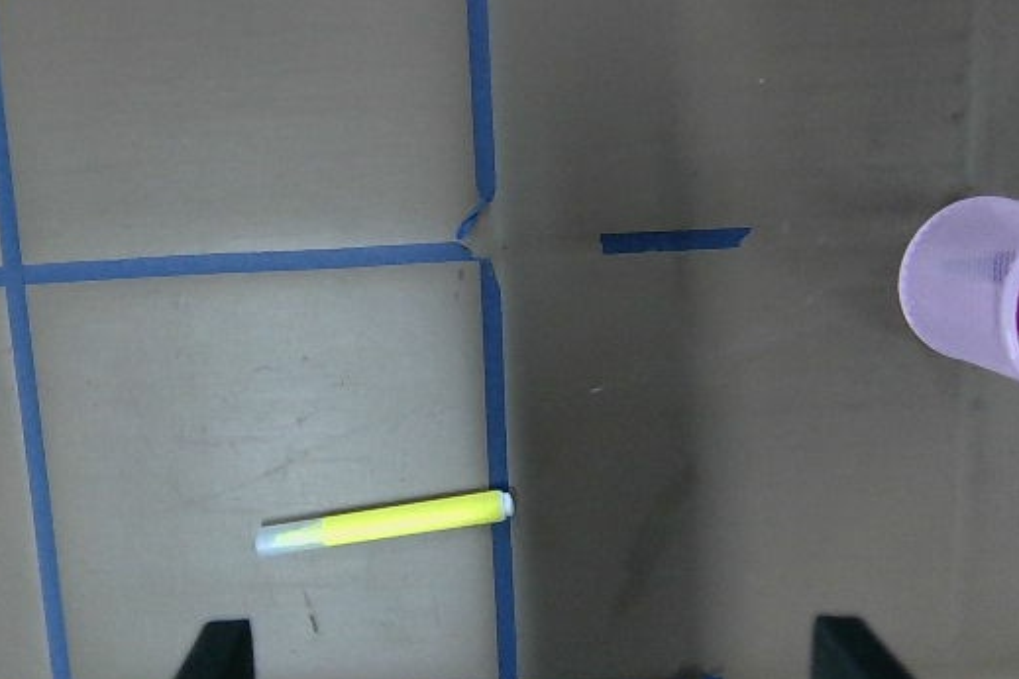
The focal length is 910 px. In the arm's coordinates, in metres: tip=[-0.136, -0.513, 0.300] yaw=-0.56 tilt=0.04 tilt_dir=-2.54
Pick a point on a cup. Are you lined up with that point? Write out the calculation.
Cup: pixel (982, 316)
Going straight down, the gripper lands at: (499, 330)
Error right in the image: about 0.199 m
Error up in the image: about 0.018 m
Image right, in the arm's axes = (cos(yaw), sin(yaw)) = (cos(-0.56), sin(-0.56)) = (0.847, -0.531)
Image up, in the arm's axes = (-sin(yaw), cos(yaw)) = (0.531, 0.847)
Move = error right * image right + error up * image up = 0.199 * (0.847, -0.531) + 0.018 * (0.531, 0.847) = (0.178, -0.090) m
Target = tip + move = (-0.136, -0.513) + (0.178, -0.090) = (0.042, -0.603) m
Distance to move = sqrt(0.178^2 + (-0.090)^2) = 0.199 m
Lined up (within 0.02 m)? 0.199 >= 0.02, so no
